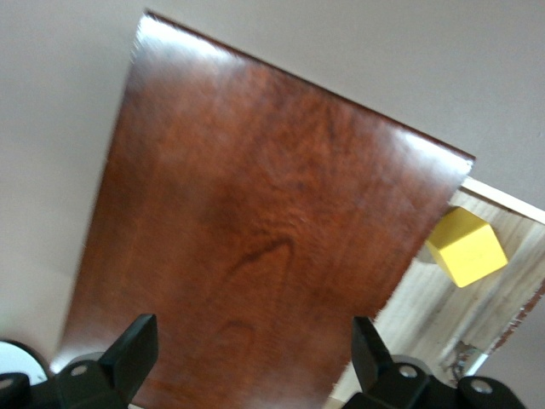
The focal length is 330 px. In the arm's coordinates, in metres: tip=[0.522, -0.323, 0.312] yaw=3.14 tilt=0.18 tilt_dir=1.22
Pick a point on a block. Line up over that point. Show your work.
Block: pixel (467, 246)
Spot straight below the gripper: (270, 249)
Offset right in the picture ≈ 0.175 m
Offset up in the picture ≈ -0.013 m
Picture right, in the arm's axes = (cos(yaw), sin(yaw)) = (cos(3.14), sin(3.14)) = (-1.000, 0.002)
Picture up, in the arm's axes = (-sin(yaw), cos(yaw)) = (-0.002, -1.000)
Move = offset right * picture right + offset up * picture up = 0.175 * (-1.000, 0.002) + (-0.013) * (-0.002, -1.000) = (-0.175, 0.013) m
Goal = tip + move = (0.522, -0.323) + (-0.175, 0.013) = (0.347, -0.310) m
Length of the move = sqrt((-0.175)^2 + 0.013^2) = 0.175 m
Lined up before the move (within 0.02 m)? 0.175 >= 0.02, so no
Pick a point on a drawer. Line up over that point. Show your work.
Drawer: pixel (442, 306)
Spot straight below the gripper: (270, 249)
Offset right in the picture ≈ 0.185 m
Offset up in the picture ≈ -0.106 m
Picture right, in the arm's axes = (cos(yaw), sin(yaw)) = (cos(3.14), sin(3.14)) = (-1.000, 0.002)
Picture up, in the arm's axes = (-sin(yaw), cos(yaw)) = (-0.002, -1.000)
Move = offset right * picture right + offset up * picture up = 0.185 * (-1.000, 0.002) + (-0.106) * (-0.002, -1.000) = (-0.185, 0.106) m
Goal = tip + move = (0.522, -0.323) + (-0.185, 0.106) = (0.337, -0.217) m
Length of the move = sqrt((-0.185)^2 + 0.106^2) = 0.213 m
Lined up before the move (within 0.02 m)? 0.213 >= 0.02, so no
